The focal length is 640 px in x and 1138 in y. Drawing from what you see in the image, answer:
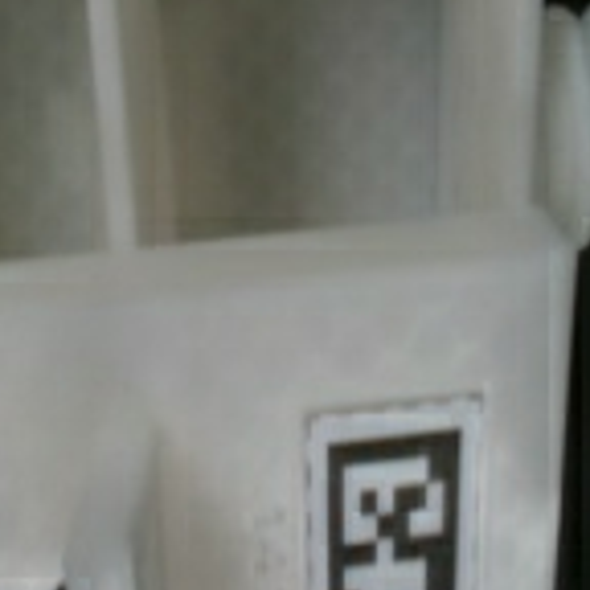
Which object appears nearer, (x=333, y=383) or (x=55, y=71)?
(x=333, y=383)

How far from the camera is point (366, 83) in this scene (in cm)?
13.6

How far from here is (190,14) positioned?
0.131 meters

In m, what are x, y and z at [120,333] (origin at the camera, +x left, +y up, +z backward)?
(0.025, -0.003, -0.093)

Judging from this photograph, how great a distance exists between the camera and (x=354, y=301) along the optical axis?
0.094 m

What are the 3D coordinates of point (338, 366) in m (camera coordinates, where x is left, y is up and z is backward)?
(-0.006, -0.006, -0.096)

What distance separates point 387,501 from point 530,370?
0.98 inches

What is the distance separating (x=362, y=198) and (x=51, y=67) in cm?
6.5

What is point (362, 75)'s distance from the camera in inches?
5.34

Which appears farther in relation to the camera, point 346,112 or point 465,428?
point 346,112

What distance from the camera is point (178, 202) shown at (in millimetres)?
138

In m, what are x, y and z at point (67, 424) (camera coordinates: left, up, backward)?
(0.033, -0.010, -0.095)

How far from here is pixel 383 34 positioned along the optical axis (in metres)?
0.135

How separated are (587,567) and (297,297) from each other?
0.375 feet

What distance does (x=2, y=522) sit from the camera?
0.097 metres

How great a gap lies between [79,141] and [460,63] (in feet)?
0.250

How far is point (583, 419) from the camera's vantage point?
159 millimetres

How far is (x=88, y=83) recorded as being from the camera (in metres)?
0.132

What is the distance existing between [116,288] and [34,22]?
52 mm

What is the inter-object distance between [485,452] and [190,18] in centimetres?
7.5
